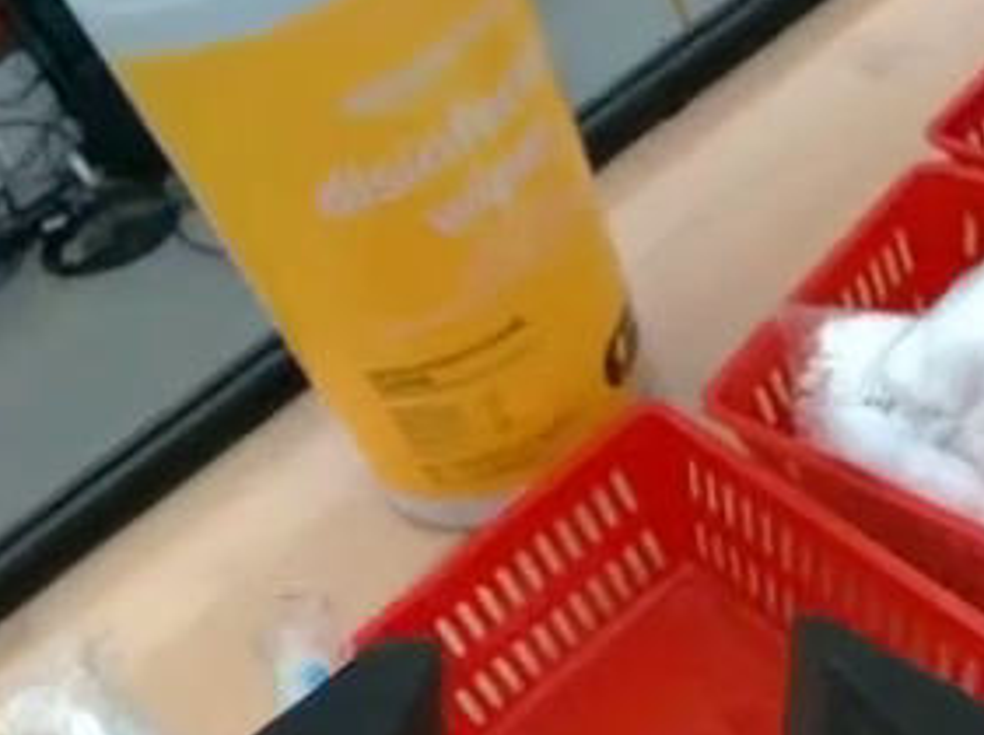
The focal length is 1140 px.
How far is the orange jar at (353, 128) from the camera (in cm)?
28.7
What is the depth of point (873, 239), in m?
0.336
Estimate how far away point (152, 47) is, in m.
0.247
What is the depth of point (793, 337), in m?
0.316
